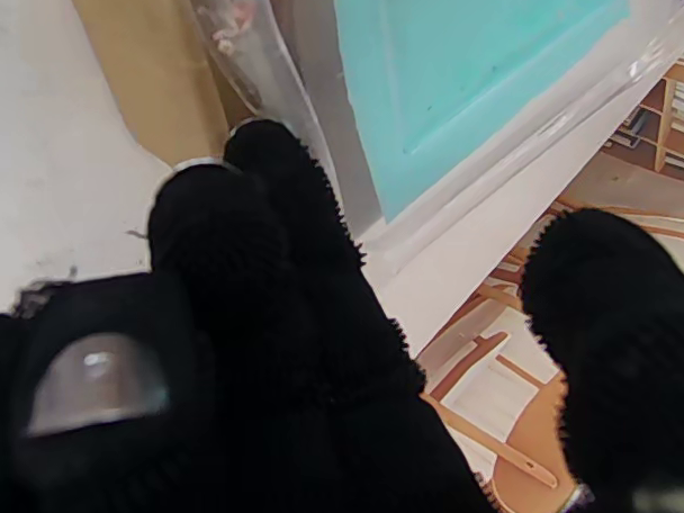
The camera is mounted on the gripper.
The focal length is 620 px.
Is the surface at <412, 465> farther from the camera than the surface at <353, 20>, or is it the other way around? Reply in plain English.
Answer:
Measured from the camera, the farther of the surface at <412, 465> and the surface at <353, 20> is the surface at <353, 20>.
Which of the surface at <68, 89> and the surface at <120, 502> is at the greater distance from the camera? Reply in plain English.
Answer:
As for the surface at <68, 89> and the surface at <120, 502>, the farther away is the surface at <68, 89>.
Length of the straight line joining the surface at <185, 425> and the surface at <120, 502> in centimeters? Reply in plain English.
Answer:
The surface at <120, 502> lies at a distance from the surface at <185, 425> of about 1 cm.
